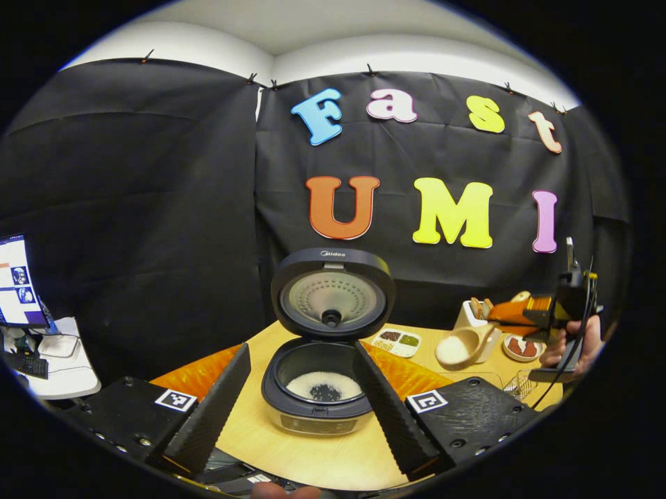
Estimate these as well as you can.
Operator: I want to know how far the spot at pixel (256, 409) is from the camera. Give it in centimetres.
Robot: Estimated at 33.1 cm.
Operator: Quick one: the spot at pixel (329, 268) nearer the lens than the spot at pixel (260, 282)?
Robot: yes
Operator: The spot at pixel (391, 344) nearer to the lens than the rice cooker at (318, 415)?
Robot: no
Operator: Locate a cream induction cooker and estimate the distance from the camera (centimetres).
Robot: No cream induction cooker in view, so I can't say.
